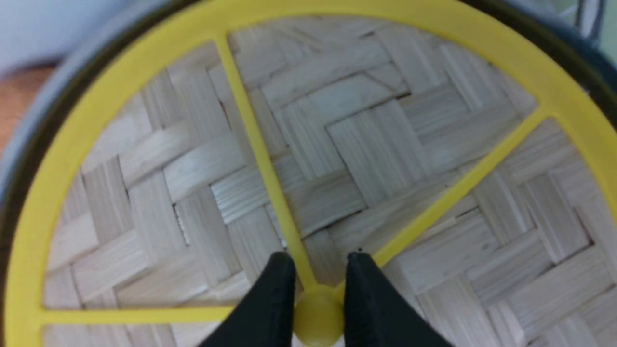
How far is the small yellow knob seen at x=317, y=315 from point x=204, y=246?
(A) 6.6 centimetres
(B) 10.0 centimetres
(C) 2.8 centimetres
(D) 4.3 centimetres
D
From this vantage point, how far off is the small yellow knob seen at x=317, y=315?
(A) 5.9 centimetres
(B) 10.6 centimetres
B
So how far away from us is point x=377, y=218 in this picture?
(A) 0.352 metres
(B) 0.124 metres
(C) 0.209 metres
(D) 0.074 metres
B
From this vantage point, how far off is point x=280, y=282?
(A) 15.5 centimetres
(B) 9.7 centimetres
B
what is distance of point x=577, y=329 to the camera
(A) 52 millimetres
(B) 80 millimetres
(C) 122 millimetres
C
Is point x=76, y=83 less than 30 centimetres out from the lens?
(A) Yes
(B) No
A
